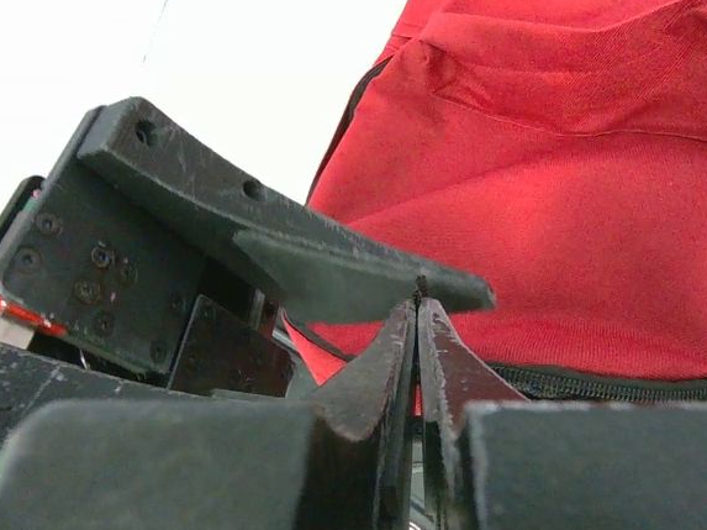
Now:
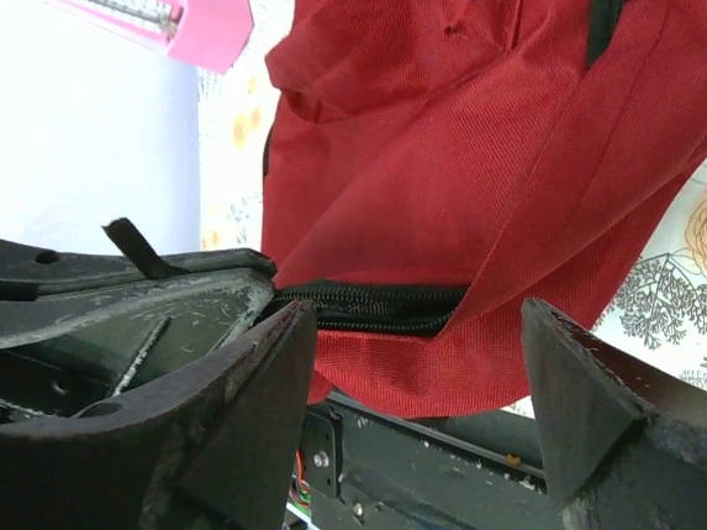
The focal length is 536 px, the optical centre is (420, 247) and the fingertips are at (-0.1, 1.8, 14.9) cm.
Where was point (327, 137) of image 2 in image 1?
[443, 115]
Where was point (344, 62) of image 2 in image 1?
[574, 74]
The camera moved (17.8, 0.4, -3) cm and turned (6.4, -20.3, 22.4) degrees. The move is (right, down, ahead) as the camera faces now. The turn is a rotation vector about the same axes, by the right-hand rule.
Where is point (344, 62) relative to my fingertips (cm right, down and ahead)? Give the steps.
Same point in image 1: (574, 74)
Lens distortion: small
Corrected for the turn = (574, 74) rotated by (-6.4, 20.3, -22.4) degrees = (714, 26)
Parallax in x = 714 − 344 = 370 px
Pixels from centre = 714 − 420 = 294 px
Depth = (focal length × move right − pixels from centre × move ahead) ÷ parallax = (536 × 17.8 − 294 × (-3)) ÷ 370 = (9540.8 − (-882)) ÷ 370 = 10422.8 ÷ 370 = 28.2 cm
Right of the camera = (x − centre x) × depth ÷ focal length = (344 − 420) × 28.2 ÷ 536 = -4.0 cm
Down from the camera = (y − centre y) × depth ÷ focal length = (62 − 247) × 28.2 ÷ 536 = -9.7 cm
From the fingertips = (right, down, depth) − fingertips = (-4.0, -9.7, 28.2) − (-0.1, 1.8, 14.9) = (-3.9, -11.5, 13.3) cm
Would closing now pinch that exact spot? no
